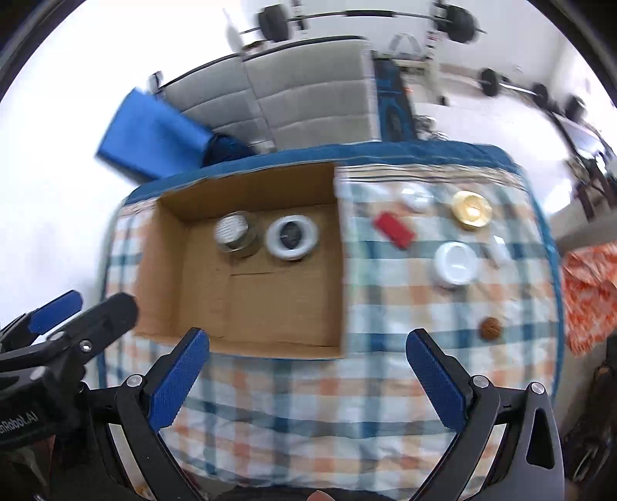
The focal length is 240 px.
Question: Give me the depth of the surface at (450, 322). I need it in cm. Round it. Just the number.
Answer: 30

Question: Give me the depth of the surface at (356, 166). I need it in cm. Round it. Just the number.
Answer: 40

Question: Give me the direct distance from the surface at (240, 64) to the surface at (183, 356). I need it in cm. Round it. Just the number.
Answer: 77

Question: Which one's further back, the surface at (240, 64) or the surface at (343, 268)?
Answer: surface at (240, 64)

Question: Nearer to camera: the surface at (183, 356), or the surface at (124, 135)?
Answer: surface at (183, 356)

